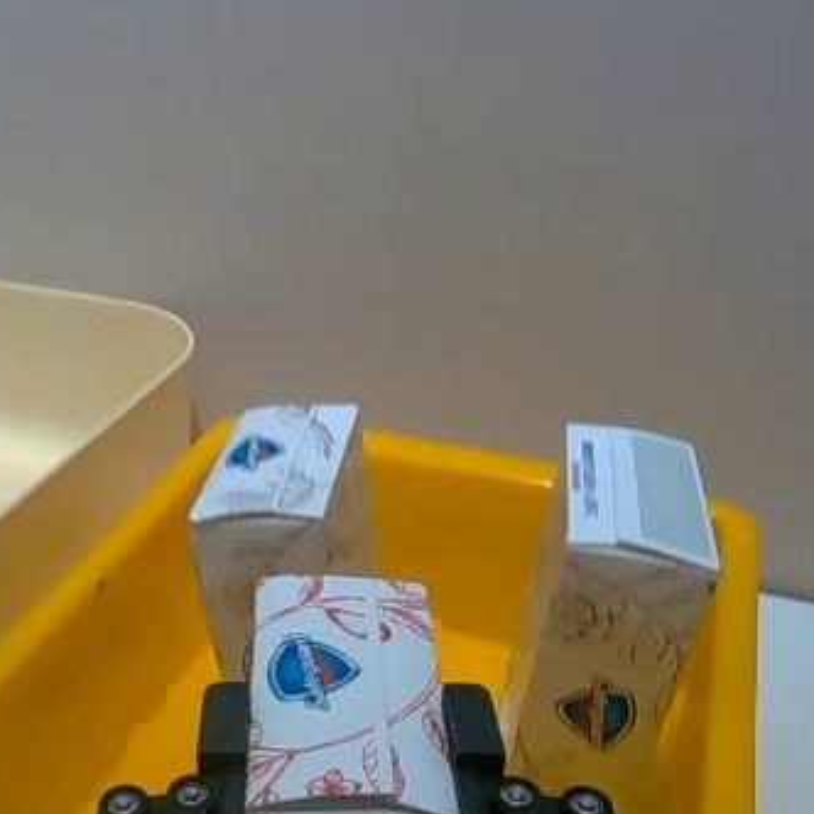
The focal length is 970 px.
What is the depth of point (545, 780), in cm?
26.1
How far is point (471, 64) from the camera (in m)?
0.318
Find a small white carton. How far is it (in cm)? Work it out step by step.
Pixel: (351, 798)
Edge pixels: (249, 748), (450, 759)
Size in pixels = √((450 − 249)² + (759 − 748)²) = 201 px
True size ≈ 3.3 cm
Depth = focal length × true size ÷ size in pixels = 970 × 3.3 ÷ 201 = 15.9 cm
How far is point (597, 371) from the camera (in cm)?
35.7
